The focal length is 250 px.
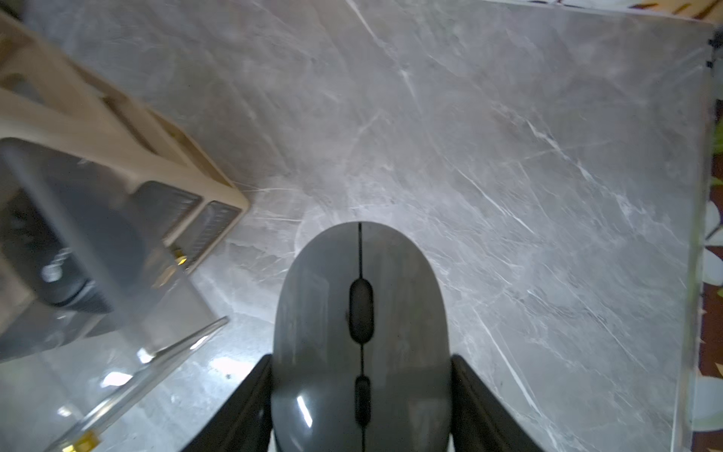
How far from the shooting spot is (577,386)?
29.4cm

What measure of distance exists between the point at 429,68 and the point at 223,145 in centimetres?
30.3

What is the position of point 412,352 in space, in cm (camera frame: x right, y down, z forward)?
(1.6, 3.6, 7.7)

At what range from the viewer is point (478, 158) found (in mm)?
328

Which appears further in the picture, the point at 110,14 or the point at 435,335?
the point at 110,14

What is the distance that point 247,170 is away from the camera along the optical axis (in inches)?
13.83

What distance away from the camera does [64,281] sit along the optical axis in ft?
0.485

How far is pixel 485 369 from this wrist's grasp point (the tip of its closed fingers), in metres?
0.279

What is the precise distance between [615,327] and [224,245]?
49.4 cm

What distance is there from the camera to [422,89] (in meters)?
0.343

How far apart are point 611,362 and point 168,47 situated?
2.326 ft

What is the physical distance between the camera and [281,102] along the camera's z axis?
1.172ft

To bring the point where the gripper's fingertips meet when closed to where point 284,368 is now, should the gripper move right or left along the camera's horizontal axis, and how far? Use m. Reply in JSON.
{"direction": "left", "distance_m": 0.024}

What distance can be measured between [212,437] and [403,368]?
5.1 centimetres

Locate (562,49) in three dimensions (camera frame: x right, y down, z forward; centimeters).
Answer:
(26.8, -21.6, 33.4)

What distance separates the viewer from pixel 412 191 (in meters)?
0.330

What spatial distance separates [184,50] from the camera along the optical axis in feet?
1.239

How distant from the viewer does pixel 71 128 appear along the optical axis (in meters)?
0.157

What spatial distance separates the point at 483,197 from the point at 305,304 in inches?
12.00

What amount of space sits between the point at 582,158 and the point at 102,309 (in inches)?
19.17

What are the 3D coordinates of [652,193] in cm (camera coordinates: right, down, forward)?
(35.6, -3.6, 30.8)

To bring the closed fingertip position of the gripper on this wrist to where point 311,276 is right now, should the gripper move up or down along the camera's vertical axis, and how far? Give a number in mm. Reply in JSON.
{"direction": "up", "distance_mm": 35}

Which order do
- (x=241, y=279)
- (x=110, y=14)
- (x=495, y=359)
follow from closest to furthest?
(x=495, y=359) → (x=241, y=279) → (x=110, y=14)

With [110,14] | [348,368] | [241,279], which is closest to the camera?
[348,368]

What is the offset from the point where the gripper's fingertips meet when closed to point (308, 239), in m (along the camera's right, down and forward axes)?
(-0.068, -0.033, 0.240)

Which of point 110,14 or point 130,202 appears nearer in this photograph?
point 130,202

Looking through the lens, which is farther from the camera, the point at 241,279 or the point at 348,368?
the point at 241,279
